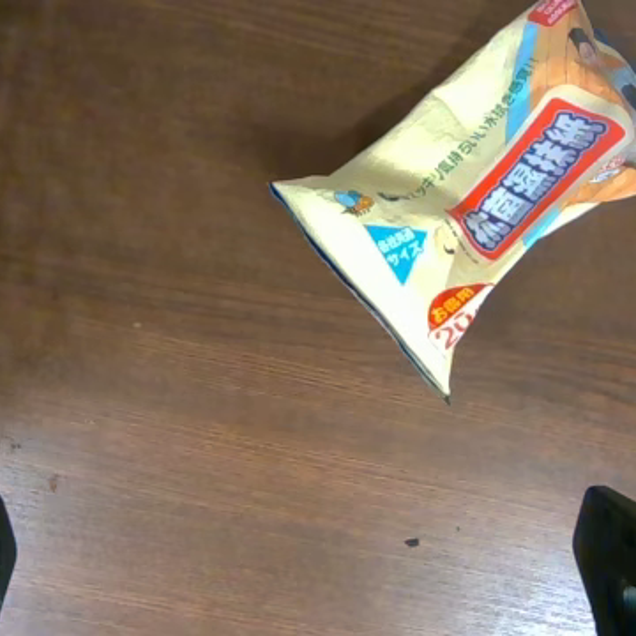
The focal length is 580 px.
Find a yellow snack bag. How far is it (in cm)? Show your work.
Position in the image: (546, 135)
Edge pixels: (356, 294), (627, 62)
Size in the image = sqrt((627 - 356)^2 + (294 - 62)^2) = 357 px
Actual size ≈ 18.4 cm
Distance from the camera = focal length * actual size / size in the image = 580 * 18.4 / 357 = 29.9 cm
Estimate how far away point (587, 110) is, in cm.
27.0
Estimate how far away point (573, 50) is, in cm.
28.0
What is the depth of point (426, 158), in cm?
30.3
